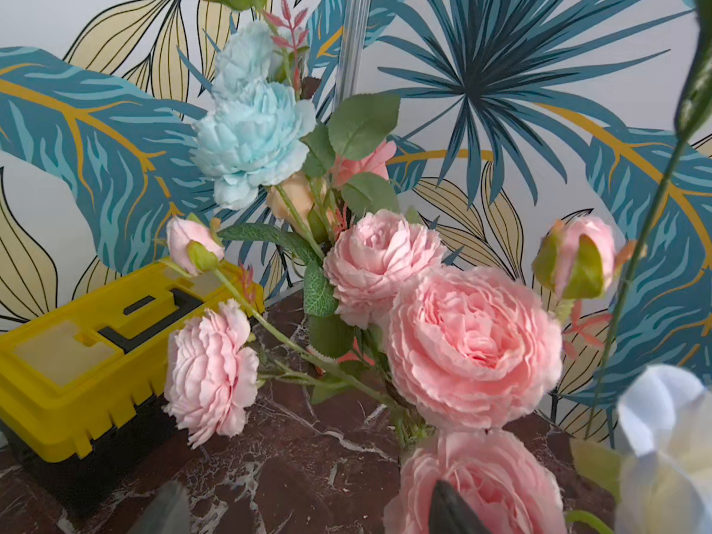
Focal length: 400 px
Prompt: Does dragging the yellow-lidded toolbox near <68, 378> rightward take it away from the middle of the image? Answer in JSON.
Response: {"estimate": "no"}

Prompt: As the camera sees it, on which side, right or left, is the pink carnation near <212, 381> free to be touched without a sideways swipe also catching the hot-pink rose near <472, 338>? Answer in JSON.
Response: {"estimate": "left"}

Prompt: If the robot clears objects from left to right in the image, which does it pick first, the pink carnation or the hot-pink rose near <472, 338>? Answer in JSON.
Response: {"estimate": "the pink carnation"}

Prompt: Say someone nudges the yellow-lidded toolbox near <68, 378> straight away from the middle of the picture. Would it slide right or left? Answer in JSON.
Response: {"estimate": "left"}

